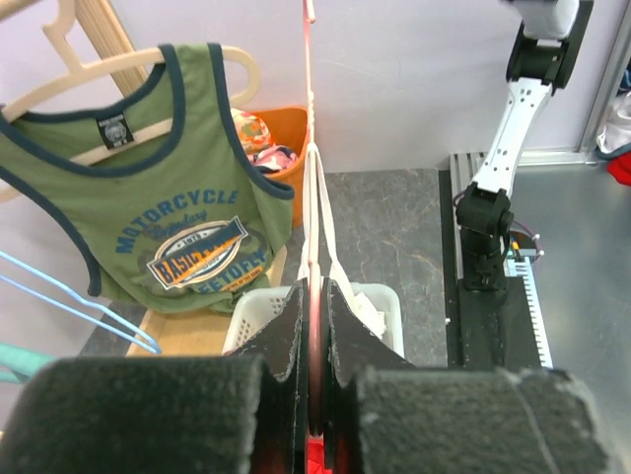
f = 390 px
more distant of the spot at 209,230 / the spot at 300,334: spot at 209,230
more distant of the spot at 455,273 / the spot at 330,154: spot at 330,154
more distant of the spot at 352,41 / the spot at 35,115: spot at 352,41
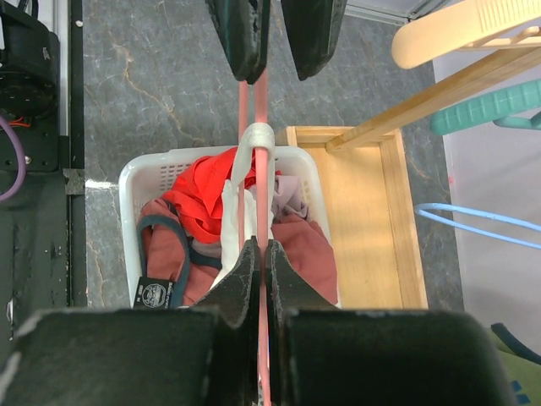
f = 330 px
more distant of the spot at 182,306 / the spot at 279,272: spot at 182,306
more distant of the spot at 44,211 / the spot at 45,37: spot at 44,211
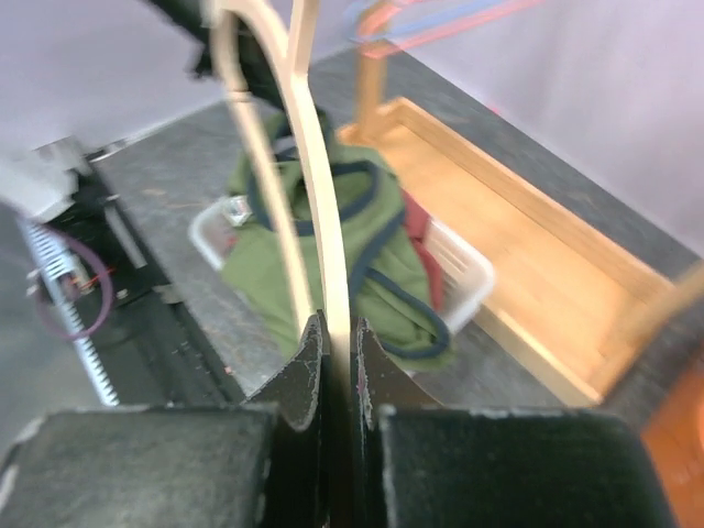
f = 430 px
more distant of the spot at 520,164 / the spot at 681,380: spot at 520,164
